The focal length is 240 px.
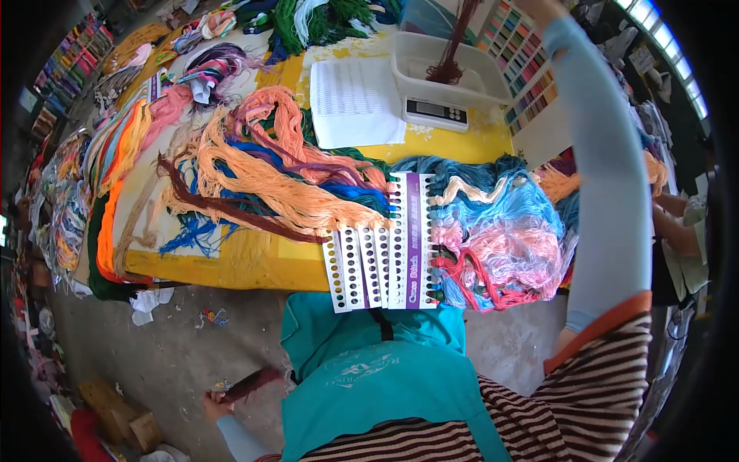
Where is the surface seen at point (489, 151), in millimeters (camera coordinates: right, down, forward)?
(296, -173, 471)

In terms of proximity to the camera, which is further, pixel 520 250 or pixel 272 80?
pixel 272 80

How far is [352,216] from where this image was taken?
1.340 feet

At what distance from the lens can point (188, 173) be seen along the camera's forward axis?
44.2 centimetres

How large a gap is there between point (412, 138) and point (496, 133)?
0.234 metres

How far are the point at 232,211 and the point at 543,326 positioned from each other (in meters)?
1.650

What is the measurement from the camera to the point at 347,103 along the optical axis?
1.611ft

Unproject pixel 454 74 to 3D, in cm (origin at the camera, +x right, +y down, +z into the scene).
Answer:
(23.3, -37.9, 46.9)

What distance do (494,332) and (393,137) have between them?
1.122 meters

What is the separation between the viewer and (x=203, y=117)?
479 millimetres

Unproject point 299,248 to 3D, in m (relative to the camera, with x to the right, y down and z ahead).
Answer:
(-0.111, 0.041, 0.422)

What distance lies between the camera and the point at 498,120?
0.504 meters

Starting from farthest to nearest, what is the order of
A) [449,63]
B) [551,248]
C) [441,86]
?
[449,63] > [441,86] > [551,248]

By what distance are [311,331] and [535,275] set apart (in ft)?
1.683

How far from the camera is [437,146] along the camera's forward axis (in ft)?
1.566

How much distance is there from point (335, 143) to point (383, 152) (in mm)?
101

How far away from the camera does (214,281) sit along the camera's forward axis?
400 millimetres

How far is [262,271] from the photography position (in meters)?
0.412

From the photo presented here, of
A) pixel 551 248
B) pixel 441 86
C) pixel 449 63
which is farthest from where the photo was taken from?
pixel 449 63

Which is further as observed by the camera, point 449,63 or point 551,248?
point 449,63

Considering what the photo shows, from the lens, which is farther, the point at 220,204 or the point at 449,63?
the point at 449,63

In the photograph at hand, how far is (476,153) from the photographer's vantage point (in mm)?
471

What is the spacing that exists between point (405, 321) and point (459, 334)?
0.144 m
